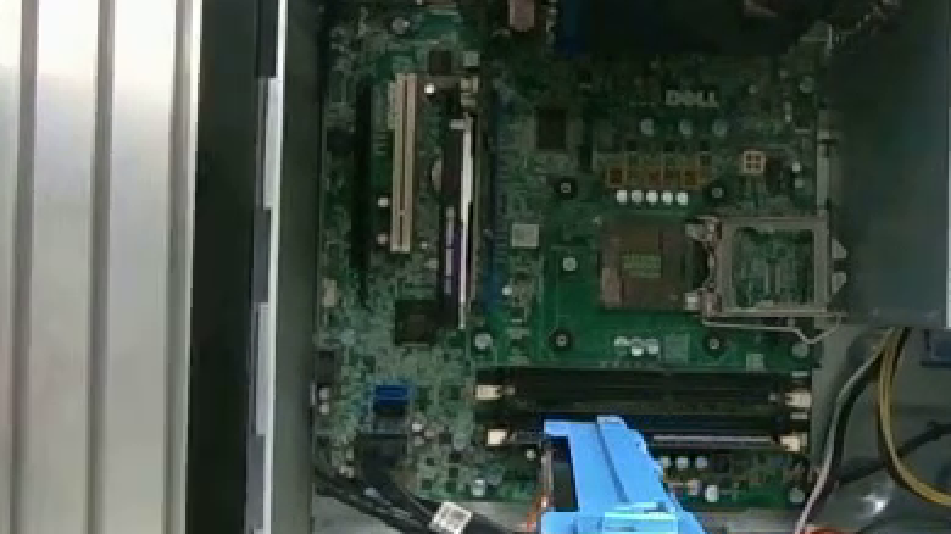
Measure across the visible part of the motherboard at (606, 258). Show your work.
Real size ≈ 24.3 cm
Endpoints: (323, 249), (829, 266)
Apparent size = √((829 − 323)² + (266 − 249)²) = 506 px
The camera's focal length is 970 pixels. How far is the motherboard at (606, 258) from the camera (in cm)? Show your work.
Distance = focal length × real size ÷ apparent size = 970 × 24.3 ÷ 506 = 46.6 cm
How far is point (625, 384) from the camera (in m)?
0.470
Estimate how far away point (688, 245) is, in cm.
47.6
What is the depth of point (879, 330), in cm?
48.5
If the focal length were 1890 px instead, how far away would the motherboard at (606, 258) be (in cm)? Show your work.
Distance = focal length × real size ÷ apparent size = 1890 × 24.3 ÷ 506 = 90.8 cm
